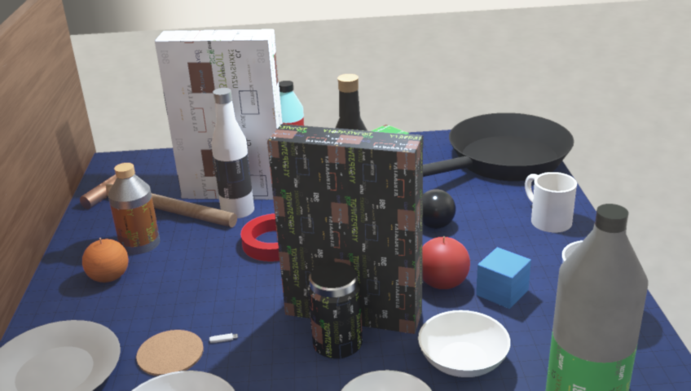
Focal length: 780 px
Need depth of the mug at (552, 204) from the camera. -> 127.6 centimetres
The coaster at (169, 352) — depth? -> 107.5 centimetres
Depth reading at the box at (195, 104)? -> 135.7 centimetres
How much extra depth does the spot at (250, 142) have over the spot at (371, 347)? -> 31.3 centimetres
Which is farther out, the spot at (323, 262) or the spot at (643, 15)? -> the spot at (643, 15)
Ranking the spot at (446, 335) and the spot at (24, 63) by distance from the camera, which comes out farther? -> the spot at (24, 63)
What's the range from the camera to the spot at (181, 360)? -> 105.9 centimetres
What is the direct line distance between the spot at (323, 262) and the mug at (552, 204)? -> 42.9 centimetres
